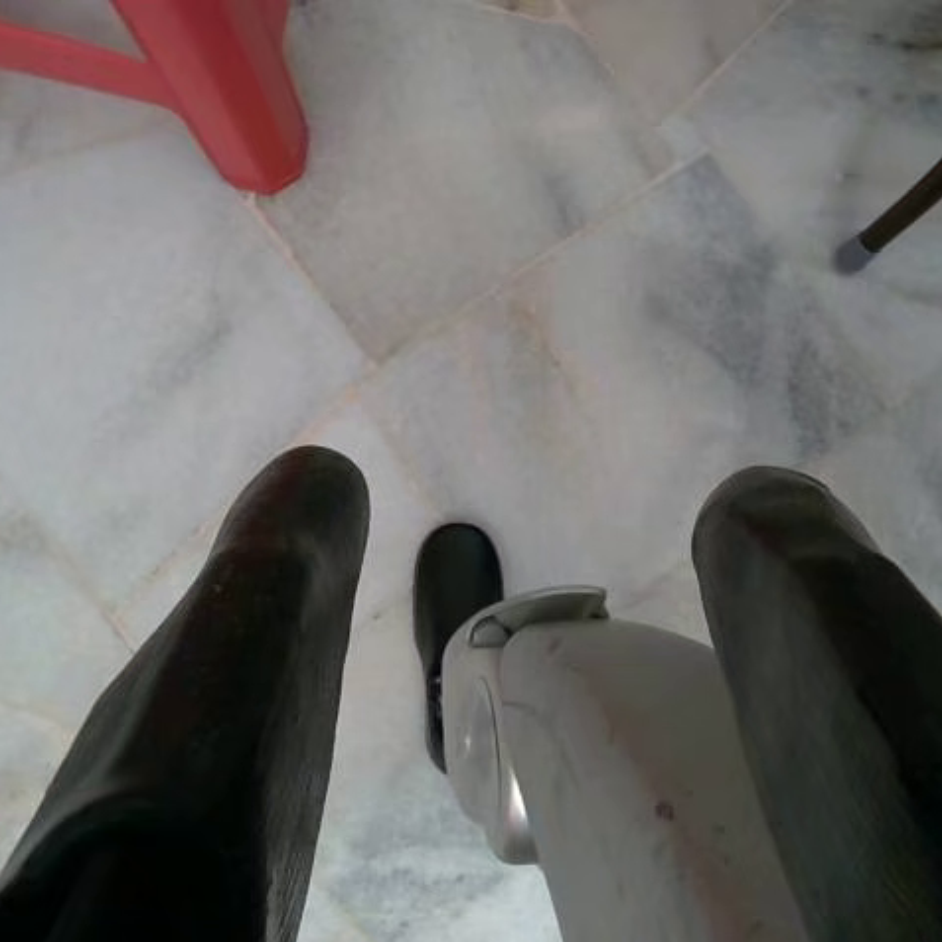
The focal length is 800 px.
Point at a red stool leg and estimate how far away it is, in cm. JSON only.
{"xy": [216, 50], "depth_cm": 48.3}
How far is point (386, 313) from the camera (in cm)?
64.5
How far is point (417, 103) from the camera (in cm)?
65.8
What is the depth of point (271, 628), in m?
0.066
